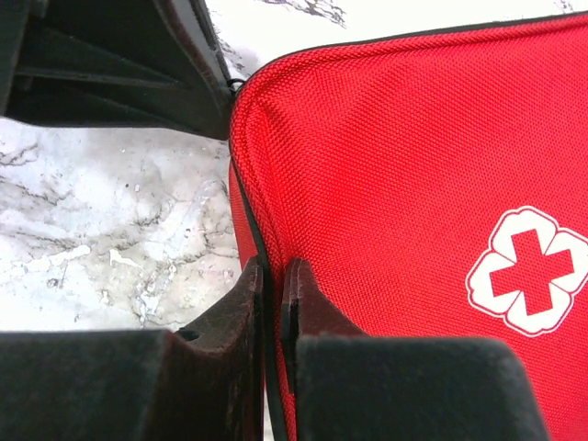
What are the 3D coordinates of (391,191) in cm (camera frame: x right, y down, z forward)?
(4.1, -1.3, 15.5)

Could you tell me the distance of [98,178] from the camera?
0.215 metres

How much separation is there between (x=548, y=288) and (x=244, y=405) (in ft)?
0.583

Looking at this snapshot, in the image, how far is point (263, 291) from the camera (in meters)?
0.105

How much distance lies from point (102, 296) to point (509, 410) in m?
0.236

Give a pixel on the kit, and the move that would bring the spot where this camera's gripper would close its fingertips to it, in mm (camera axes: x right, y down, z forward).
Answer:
[395, 165], offset (49, -42, 4)

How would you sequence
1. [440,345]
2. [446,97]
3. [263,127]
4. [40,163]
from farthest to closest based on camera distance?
[40,163], [446,97], [263,127], [440,345]

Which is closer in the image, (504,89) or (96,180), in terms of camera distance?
(504,89)

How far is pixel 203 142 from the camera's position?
8.90 inches

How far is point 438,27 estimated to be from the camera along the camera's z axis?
254mm

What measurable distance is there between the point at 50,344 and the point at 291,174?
111mm

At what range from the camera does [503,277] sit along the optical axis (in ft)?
0.562

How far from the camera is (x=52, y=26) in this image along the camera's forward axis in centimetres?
9.0

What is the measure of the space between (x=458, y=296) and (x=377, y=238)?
50mm

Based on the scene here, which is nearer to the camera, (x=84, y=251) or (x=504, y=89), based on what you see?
(x=504, y=89)

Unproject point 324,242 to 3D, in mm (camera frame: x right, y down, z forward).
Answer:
(12, 8, 149)

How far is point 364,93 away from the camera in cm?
14.0

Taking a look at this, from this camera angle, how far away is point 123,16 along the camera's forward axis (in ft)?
0.301
